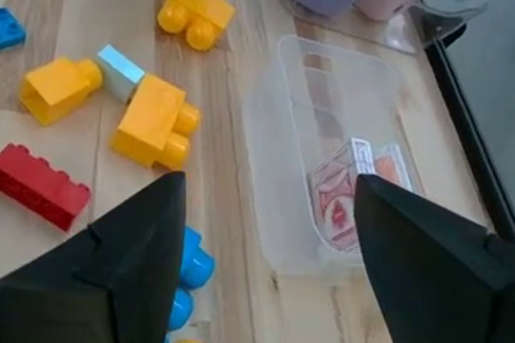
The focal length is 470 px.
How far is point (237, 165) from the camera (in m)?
0.417
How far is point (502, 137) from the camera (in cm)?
235.7
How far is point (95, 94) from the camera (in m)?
0.390
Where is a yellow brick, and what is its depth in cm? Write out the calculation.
Pixel: (56, 87)
Endpoints: (25, 106), (97, 65)
Apparent size = √((97 - 25)² + (106 - 65)²) = 83 px
Real size ≈ 6.2 cm
Distance = focal length × real size / apparent size = 470 × 6.2 / 83 = 35.1 cm
